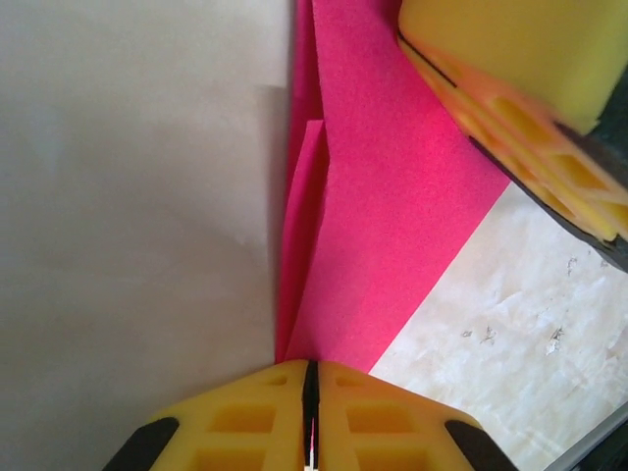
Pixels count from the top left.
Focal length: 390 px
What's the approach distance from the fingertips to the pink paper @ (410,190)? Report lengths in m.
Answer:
Looks like 0.018 m.
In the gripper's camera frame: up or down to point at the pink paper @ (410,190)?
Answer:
The gripper should go up.
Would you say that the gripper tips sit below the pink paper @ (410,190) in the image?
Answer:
Yes.
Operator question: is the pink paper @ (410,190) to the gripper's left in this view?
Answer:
No
